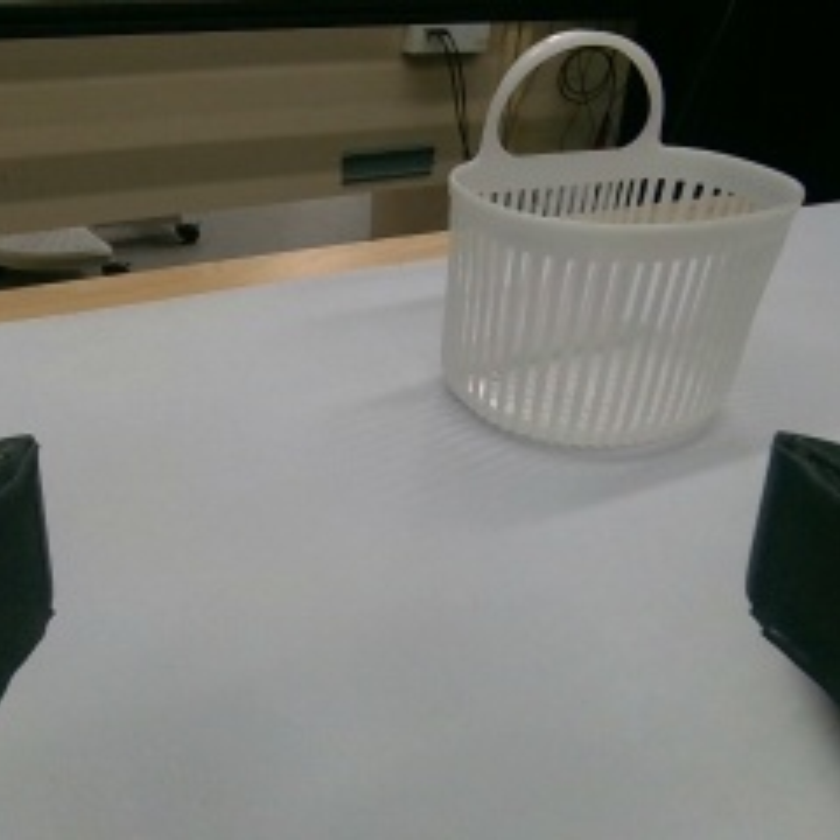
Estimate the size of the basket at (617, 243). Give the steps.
Actual size ≈ 12.0 cm
Edge pixels: (449, 189), (753, 306)
Apparent size = √((753 - 449)² + (306 - 189)²) = 326 px
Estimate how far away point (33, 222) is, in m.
1.384
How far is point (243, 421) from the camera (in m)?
0.319
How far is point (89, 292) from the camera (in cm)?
47.6
